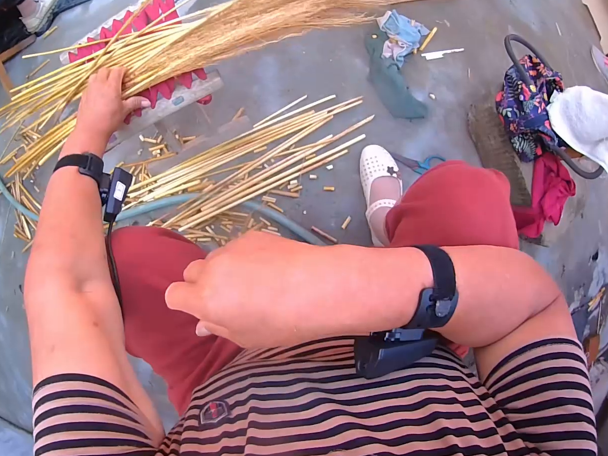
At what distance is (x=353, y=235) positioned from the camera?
741 mm

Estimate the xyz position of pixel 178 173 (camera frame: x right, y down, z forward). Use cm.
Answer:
(-30.1, -13.0, 69.3)

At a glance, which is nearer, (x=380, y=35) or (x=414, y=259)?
(x=414, y=259)

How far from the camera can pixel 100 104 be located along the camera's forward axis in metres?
0.325

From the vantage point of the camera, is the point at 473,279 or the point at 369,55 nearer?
the point at 473,279

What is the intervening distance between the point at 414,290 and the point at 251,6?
1.329ft

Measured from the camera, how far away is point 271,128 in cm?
68.8

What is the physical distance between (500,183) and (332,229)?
1.577ft

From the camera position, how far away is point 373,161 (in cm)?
68.2

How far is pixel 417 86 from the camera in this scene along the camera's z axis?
71.1 centimetres

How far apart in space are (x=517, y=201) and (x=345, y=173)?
440 mm

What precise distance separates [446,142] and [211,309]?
748 millimetres

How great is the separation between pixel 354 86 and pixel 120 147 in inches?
24.90

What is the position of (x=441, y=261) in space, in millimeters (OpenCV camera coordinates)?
(99, 25, 205)

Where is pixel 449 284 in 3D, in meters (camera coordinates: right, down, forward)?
(0.102, 0.040, 0.195)

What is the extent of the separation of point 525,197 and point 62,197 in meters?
0.838

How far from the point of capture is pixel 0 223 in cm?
70.4

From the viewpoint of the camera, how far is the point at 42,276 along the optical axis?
198mm

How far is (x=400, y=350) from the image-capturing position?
0.211m

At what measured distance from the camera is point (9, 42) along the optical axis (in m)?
0.616
